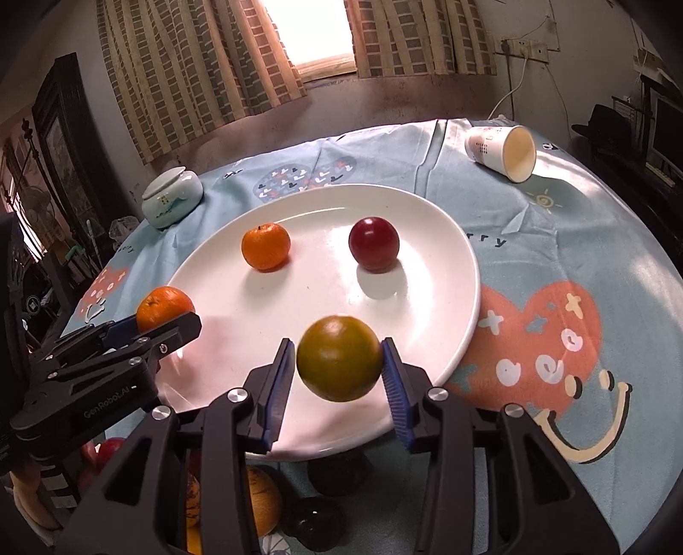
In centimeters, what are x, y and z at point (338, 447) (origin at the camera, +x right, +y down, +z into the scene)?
(0.0, 7.0, 9.3)

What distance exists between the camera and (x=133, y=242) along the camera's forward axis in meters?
0.434

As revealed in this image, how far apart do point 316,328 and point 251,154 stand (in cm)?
111.1

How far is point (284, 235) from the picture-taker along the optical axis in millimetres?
226

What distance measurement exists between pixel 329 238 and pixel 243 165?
1.311 feet

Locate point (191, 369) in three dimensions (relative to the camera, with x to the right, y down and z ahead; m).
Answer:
(-0.111, 0.069, 0.167)

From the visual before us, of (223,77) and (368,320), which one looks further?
(223,77)

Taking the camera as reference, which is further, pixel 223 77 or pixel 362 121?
pixel 362 121

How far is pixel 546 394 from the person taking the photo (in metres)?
0.104

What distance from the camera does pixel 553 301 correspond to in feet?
0.458

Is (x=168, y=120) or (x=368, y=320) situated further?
(x=168, y=120)

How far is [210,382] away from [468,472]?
0.558 ft

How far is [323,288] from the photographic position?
0.204m

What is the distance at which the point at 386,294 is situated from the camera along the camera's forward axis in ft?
0.604

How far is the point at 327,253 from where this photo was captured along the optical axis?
0.761 ft

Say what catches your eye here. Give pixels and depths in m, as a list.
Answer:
- mandarin [265, 246]: 0.218 m
- greenish-orange fruit [339, 358]: 0.099 m
- plum [374, 243]: 0.186 m

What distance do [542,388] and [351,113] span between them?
39.68 inches

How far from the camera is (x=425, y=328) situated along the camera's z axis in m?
0.152
